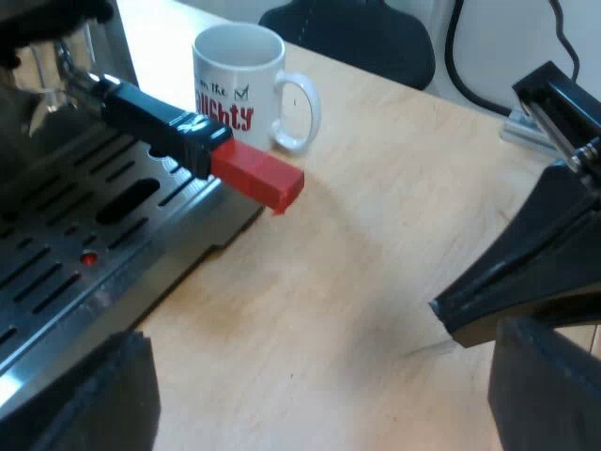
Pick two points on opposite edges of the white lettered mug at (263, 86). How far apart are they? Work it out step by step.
True span ≈ 10.5 cm
Opposite edges: (195, 91), (314, 84)
Span in pixels = √((314 - 195)² + (91 - 84)²) = 119 px
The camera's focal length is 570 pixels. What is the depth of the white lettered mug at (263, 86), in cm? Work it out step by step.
Depth = focal length × true span / span in pixels = 570 × 10.5 / 119 = 50.3 cm
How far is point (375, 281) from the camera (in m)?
0.446
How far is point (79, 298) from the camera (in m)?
0.340
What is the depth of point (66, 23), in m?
0.300
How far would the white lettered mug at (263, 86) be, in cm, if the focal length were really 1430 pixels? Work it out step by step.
Depth = focal length × true span / span in pixels = 1430 × 10.5 / 119 = 126.2 cm
